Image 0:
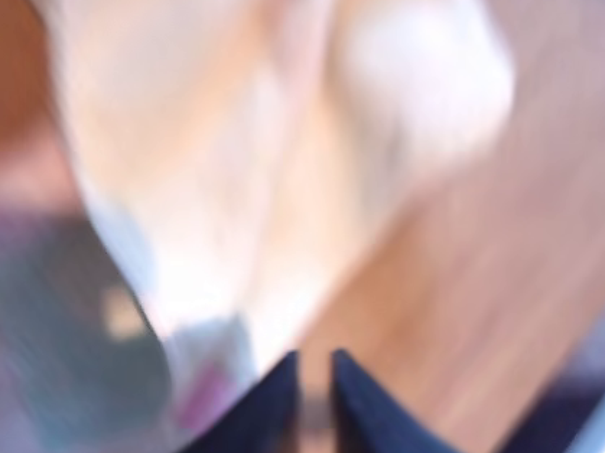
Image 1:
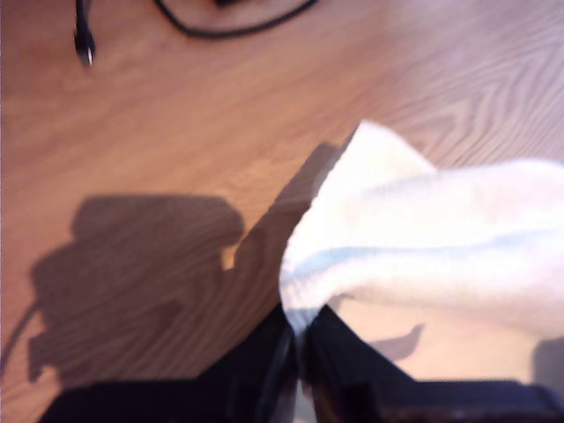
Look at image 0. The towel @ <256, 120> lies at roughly 274 millimetres from the camera.
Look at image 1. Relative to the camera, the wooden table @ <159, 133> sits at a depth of 253 millimetres.
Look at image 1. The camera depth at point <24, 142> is 239 millimetres.
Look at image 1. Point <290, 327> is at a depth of 105 millimetres.
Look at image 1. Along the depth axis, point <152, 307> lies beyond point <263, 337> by 118 millimetres.
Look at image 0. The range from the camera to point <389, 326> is 259 millimetres.
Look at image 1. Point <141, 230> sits 230 millimetres from the camera.
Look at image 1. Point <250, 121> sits 265 millimetres from the camera.
